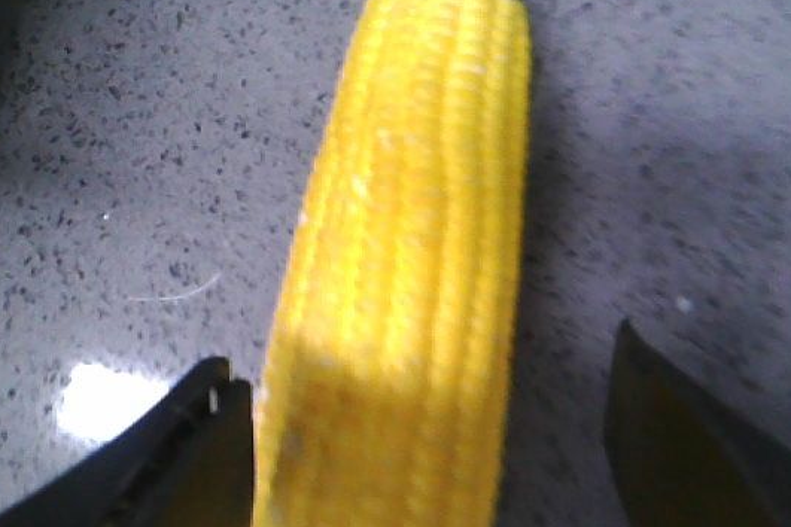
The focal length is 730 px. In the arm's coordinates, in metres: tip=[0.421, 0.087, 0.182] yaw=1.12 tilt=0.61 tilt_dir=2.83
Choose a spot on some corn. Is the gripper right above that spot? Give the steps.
Corn: at (408, 296)
Where the gripper would land: (437, 403)
Gap right in the picture ≈ -0.005 m
Gap up in the picture ≈ 0.019 m
Picture right, in the arm's axes = (cos(yaw), sin(yaw)) = (cos(1.12), sin(1.12)) = (0.436, 0.900)
Picture up, in the arm's axes = (-sin(yaw), cos(yaw)) = (-0.900, 0.436)
Move = gap right × picture right + gap up × picture up = -0.005 × (0.436, 0.900) + 0.019 × (-0.900, 0.436) = (-0.019, 0.004) m
Target = tip + move = (0.421, 0.087) + (-0.019, 0.004) = (0.402, 0.091) m
Length of the move = √((-0.019)² + 0.004²) = 0.019 m
Lined up (within 0.02 m)? 0.019 < 0.02, so yes
